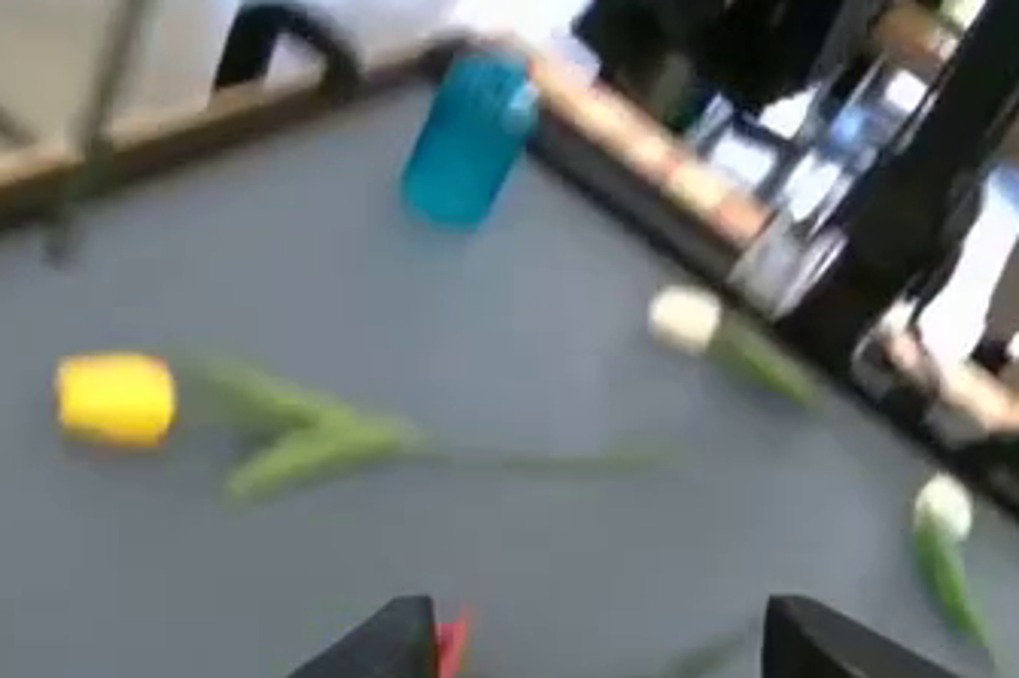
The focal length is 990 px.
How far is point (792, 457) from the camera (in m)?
0.66
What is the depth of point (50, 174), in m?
0.49
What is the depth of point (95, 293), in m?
0.48
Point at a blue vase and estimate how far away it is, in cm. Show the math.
Location: (463, 141)
Edge pixels: (437, 226), (508, 52)
Size in pixels = √((508 - 437)² + (226 - 52)²) = 188 px
True size ≈ 11.9 cm
Depth = focal length × true size / size in pixels = 990 × 11.9 / 188 = 62.7 cm
